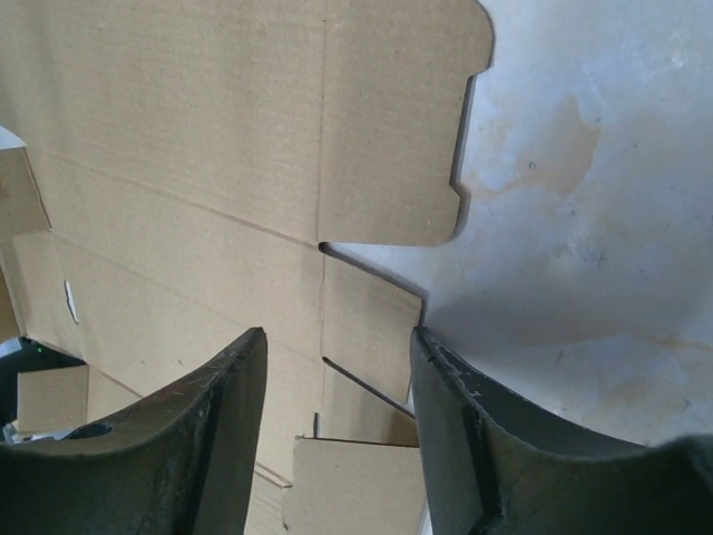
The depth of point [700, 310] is 0.097m.
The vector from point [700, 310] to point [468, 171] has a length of 0.058m.
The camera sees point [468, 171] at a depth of 0.120m.
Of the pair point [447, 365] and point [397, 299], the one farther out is point [397, 299].
